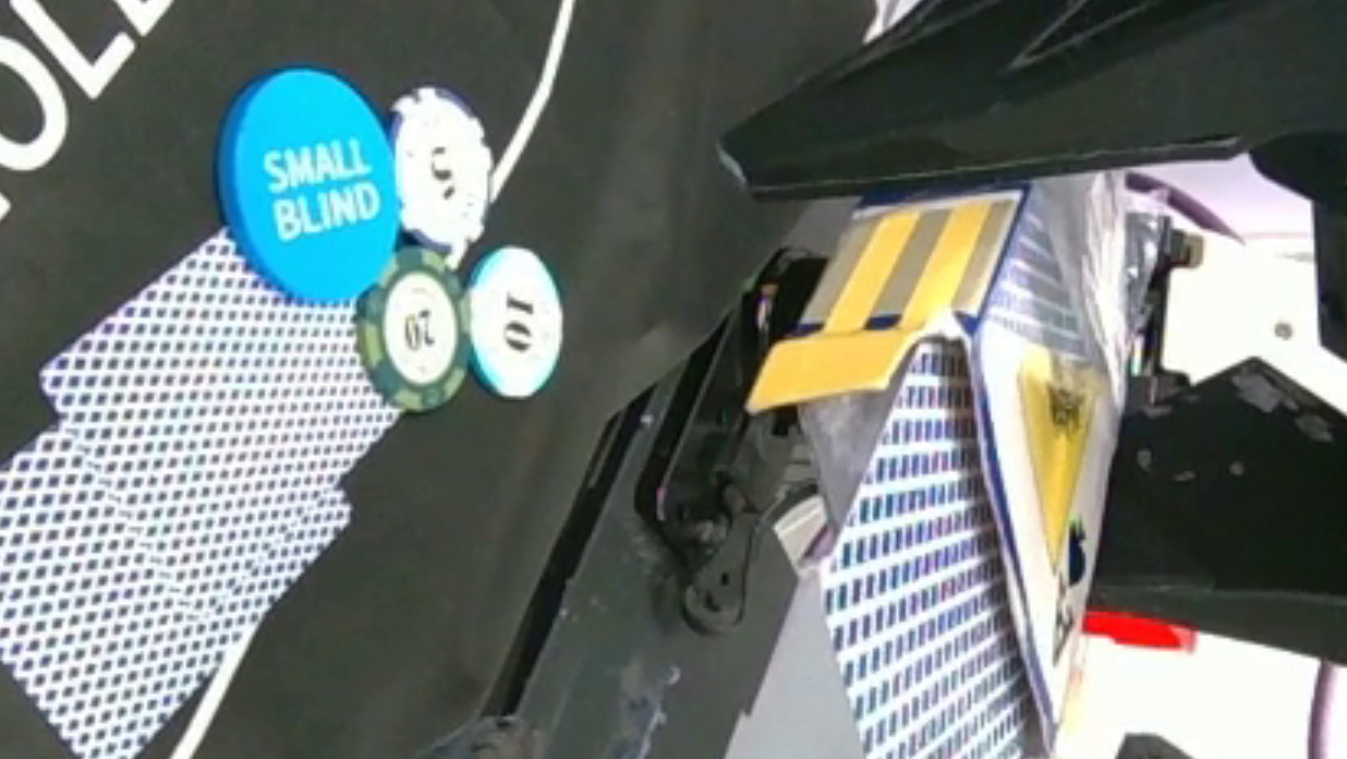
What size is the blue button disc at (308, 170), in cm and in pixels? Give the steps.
True size ≈ 4.9 cm
Edges: (308, 70), (308, 299)
Size in pixels = 299 - 70 = 229 px
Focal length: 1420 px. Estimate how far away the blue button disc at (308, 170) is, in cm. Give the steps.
Distance = focal length × true size / size in pixels = 1420 × 4.9 / 229 = 30.4 cm
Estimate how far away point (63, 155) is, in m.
0.26
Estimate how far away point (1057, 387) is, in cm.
18.2
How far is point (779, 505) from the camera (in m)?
0.53
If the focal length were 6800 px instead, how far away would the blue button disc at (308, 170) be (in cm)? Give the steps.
Distance = focal length × true size / size in pixels = 6800 × 4.9 / 229 = 145.5 cm
